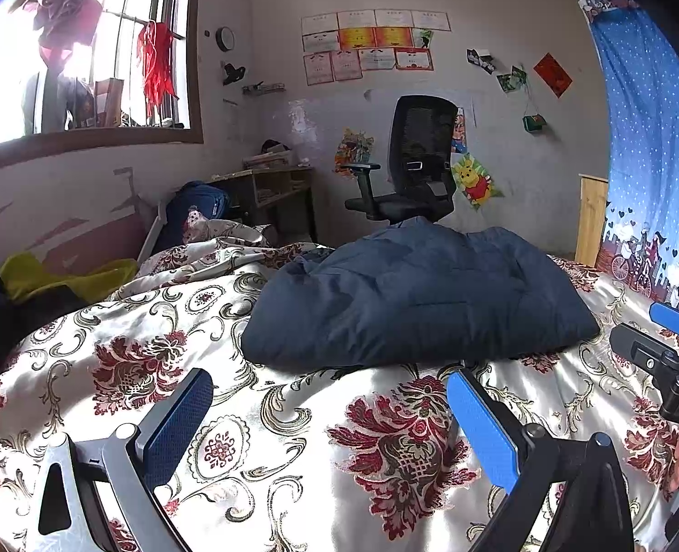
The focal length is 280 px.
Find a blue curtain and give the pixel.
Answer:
[646, 146]

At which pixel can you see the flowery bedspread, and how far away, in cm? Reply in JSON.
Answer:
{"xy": [120, 366], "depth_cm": 30.3}

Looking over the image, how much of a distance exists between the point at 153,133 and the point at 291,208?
1351mm

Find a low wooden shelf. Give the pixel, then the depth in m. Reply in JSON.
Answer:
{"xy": [276, 188], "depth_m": 1.383}

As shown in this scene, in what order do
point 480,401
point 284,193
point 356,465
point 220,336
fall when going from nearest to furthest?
point 480,401 < point 356,465 < point 220,336 < point 284,193

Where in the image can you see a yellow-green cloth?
(61, 279)

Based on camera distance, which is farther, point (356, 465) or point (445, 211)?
point (445, 211)

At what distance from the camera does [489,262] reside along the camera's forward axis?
38.2cm

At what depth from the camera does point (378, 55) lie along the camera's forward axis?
1.644 metres

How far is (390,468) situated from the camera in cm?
19.0

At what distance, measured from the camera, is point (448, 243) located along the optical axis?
1.345 ft

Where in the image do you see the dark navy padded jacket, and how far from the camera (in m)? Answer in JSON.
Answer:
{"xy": [417, 302], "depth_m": 0.317}

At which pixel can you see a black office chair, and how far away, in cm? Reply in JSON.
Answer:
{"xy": [408, 165], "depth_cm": 115.7}

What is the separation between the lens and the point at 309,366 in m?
0.314

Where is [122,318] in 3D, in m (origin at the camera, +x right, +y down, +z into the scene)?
(-0.369, 0.067, 0.371)

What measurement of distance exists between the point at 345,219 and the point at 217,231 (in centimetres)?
148.0

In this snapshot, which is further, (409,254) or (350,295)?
(409,254)

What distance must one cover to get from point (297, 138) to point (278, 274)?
1904mm

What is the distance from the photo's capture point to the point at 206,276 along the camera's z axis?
533 mm

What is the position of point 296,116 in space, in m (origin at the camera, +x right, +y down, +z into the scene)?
(-0.322, -1.238, 1.905)

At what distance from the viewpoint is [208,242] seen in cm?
68.8

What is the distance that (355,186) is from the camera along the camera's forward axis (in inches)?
81.55

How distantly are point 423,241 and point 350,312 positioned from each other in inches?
7.37
